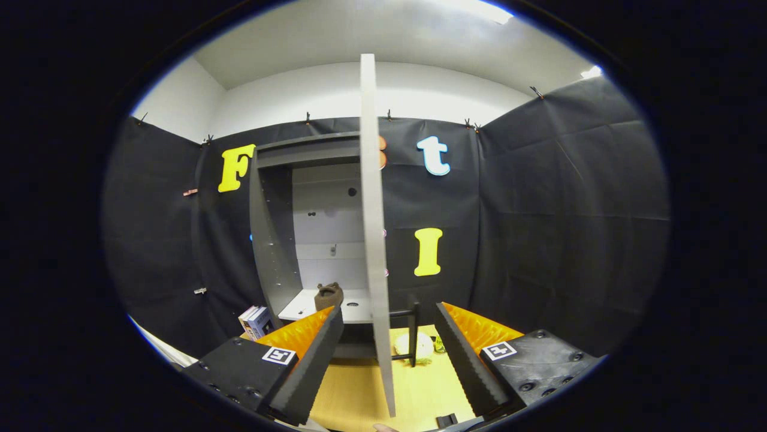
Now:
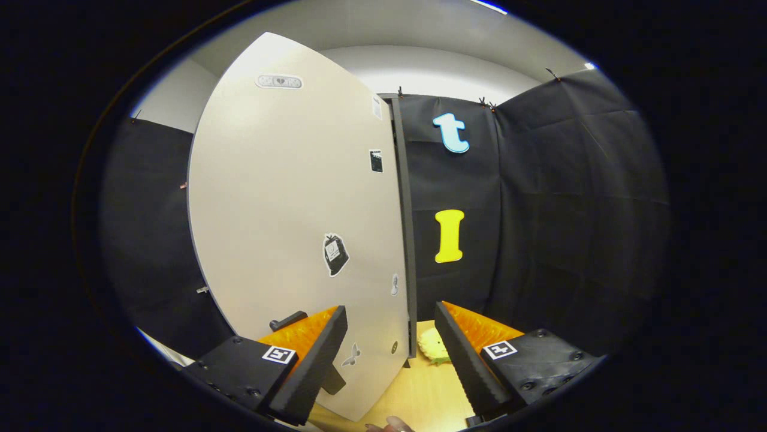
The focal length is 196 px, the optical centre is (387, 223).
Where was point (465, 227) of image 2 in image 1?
[444, 244]
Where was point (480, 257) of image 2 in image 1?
[458, 271]
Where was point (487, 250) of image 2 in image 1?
[464, 265]
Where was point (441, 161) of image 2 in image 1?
[423, 183]
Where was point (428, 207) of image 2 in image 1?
[408, 226]
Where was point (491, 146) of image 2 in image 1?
[472, 168]
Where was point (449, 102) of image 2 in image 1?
[434, 125]
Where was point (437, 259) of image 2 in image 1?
[416, 272]
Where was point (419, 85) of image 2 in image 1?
[407, 107]
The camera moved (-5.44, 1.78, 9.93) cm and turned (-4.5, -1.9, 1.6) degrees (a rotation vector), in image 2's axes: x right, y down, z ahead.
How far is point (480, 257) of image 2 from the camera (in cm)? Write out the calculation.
In image 1: (458, 271)
Lens distortion: too large to triangulate
Estimated depth ~ 100.1 cm
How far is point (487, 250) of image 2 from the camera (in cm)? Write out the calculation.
In image 1: (464, 265)
Lens distortion: too large to triangulate
Estimated depth ~ 99.6 cm
